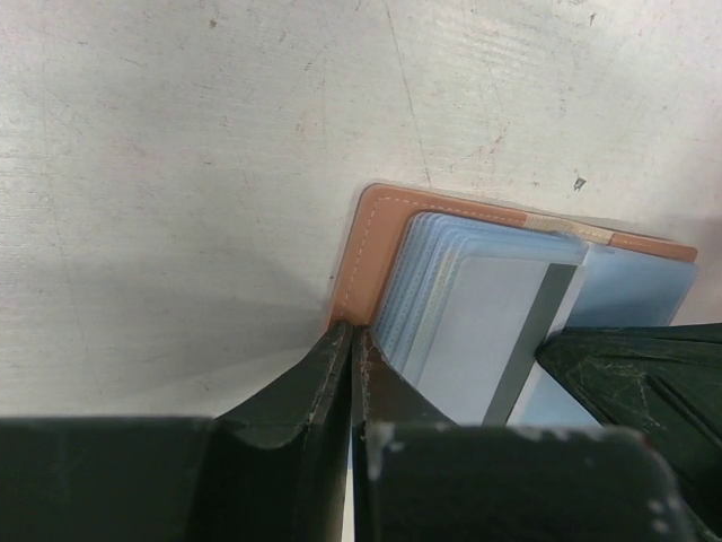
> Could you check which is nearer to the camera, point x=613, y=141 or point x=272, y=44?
Point x=272, y=44.
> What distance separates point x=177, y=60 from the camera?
Around 4.0 inches.
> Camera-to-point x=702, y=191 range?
Around 7.9 inches.
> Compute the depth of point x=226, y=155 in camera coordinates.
Around 4.5 inches.
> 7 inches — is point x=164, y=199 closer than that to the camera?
Yes.
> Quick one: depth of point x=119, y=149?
Around 4.2 inches.
